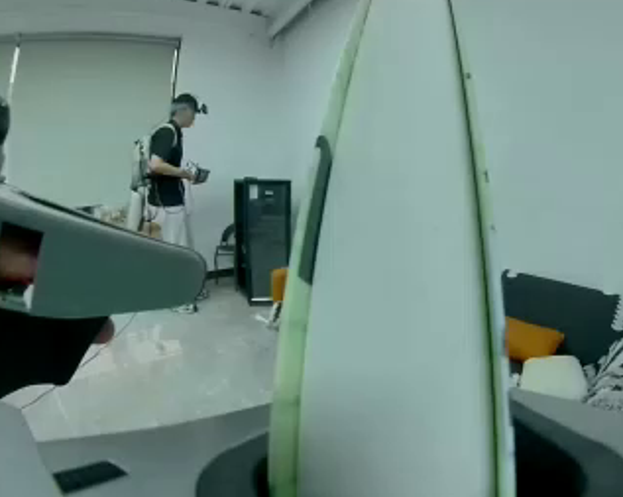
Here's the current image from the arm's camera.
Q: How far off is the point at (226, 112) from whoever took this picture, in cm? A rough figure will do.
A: 317 centimetres
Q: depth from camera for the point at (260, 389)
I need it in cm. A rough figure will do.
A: 153 centimetres
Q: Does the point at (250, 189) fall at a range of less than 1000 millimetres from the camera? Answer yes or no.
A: no
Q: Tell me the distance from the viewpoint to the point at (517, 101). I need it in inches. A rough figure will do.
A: 37 inches
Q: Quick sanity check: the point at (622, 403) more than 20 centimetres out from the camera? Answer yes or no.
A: yes
